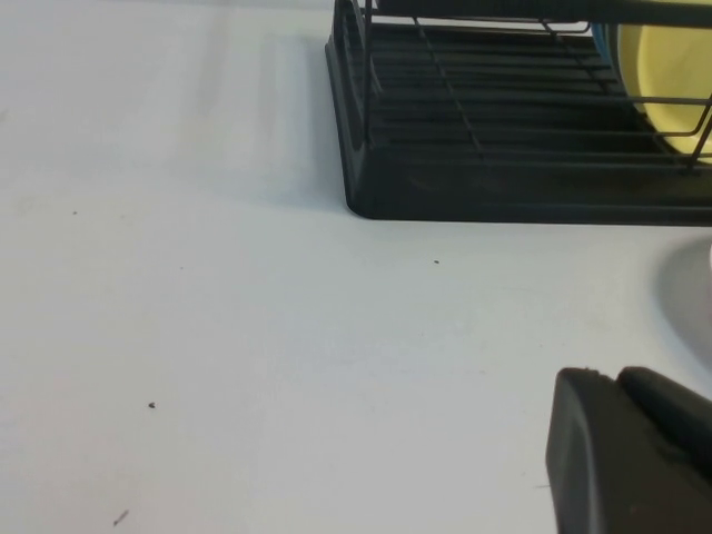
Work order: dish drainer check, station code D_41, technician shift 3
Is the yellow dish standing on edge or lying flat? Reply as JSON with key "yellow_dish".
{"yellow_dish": "standing on edge"}

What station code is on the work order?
Station code D_41

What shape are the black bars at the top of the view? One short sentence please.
They are long, thin and straight for most of their length.

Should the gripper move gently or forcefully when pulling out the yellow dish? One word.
Gently

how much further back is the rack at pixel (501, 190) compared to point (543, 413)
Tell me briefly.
Approximately 3.9 inches.

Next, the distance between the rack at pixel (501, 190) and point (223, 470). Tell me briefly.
Close to 8.8 inches.

